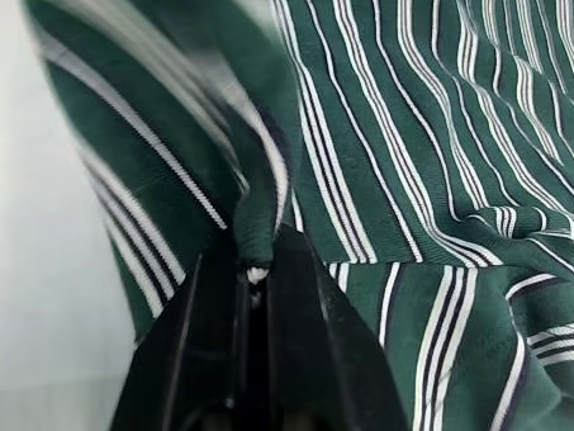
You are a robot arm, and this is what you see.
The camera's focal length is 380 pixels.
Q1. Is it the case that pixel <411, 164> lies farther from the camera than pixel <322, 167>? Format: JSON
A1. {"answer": true}

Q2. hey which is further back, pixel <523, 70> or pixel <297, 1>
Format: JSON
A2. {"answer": "pixel <523, 70>"}

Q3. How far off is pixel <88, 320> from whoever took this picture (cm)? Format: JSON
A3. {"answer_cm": 9.7}

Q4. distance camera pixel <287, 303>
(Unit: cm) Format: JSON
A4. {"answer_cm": 6.5}

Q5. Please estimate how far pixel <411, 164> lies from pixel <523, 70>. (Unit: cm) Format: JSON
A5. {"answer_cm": 15.5}

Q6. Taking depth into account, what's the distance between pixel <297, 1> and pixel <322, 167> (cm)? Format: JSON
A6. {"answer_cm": 9.5}

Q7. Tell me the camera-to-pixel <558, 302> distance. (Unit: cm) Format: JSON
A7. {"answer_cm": 14.4}

